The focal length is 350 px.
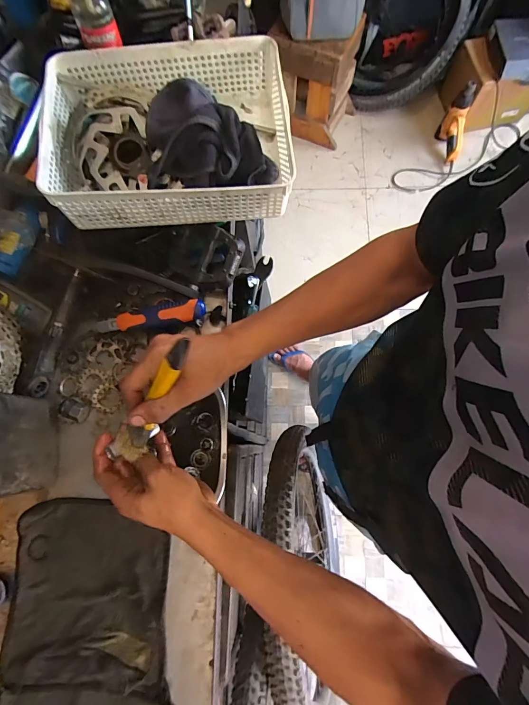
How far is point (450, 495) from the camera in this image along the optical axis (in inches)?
8.63

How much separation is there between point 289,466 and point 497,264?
2.141ft

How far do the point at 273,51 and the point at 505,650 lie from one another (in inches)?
26.98

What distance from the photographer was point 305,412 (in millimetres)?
1340

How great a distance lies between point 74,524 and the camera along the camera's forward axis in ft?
1.651

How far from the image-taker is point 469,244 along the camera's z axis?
24.1 centimetres

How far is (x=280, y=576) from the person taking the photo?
335 mm

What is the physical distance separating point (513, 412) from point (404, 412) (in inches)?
5.07

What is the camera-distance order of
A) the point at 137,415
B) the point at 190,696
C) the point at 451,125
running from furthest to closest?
the point at 451,125 → the point at 190,696 → the point at 137,415

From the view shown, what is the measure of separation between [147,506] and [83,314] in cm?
37.0

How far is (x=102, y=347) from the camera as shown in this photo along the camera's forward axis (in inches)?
22.46

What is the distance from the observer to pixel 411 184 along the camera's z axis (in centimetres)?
157.1

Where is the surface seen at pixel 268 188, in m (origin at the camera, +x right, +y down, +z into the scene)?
(0.005, -0.210, 0.446)

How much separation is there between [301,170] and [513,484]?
1.660 metres

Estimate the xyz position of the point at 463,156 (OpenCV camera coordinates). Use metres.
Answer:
(0.891, -0.878, 1.562)

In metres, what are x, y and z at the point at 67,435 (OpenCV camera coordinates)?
(-0.304, 0.128, 0.540)

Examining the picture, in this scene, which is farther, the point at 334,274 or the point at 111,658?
the point at 111,658

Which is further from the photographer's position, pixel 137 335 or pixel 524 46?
pixel 524 46

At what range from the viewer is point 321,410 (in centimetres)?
63.1

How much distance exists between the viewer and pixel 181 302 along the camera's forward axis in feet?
1.834

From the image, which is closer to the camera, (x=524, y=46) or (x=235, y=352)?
(x=235, y=352)

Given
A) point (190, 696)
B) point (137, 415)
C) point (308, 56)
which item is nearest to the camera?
point (137, 415)

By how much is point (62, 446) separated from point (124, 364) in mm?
152
